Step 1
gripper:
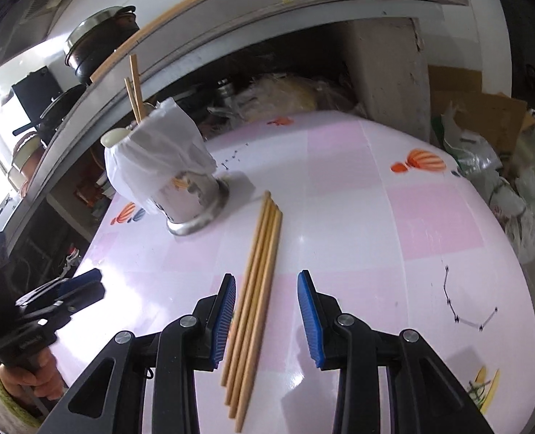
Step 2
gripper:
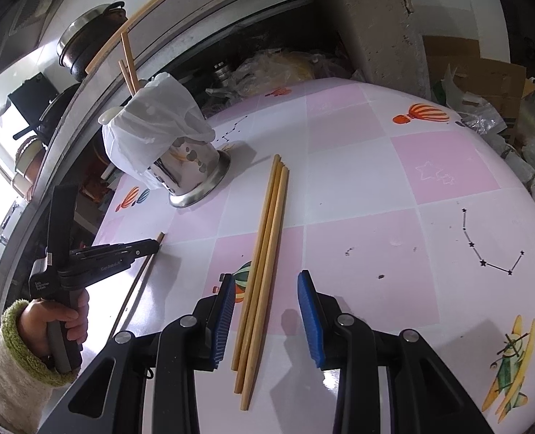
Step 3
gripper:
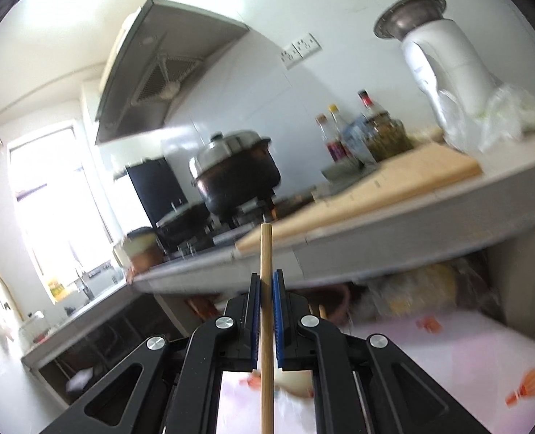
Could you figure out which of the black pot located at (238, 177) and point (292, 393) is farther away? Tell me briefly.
Probably the black pot located at (238, 177).
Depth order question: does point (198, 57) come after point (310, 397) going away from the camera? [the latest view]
yes
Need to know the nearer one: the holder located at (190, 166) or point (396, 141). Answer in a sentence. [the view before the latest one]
It looks like point (396, 141) is nearer.
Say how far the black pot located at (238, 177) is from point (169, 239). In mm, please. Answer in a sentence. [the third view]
It's about 516 millimeters.
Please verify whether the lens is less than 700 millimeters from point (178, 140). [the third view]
no
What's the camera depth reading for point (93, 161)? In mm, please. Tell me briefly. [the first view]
Approximately 936 millimeters.
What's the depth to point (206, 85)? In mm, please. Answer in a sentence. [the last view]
It's 988 millimeters away.
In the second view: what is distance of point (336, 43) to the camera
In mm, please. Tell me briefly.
Approximately 517 millimeters.
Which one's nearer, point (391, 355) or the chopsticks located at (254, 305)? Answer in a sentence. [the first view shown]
Pretty sure it's point (391, 355).
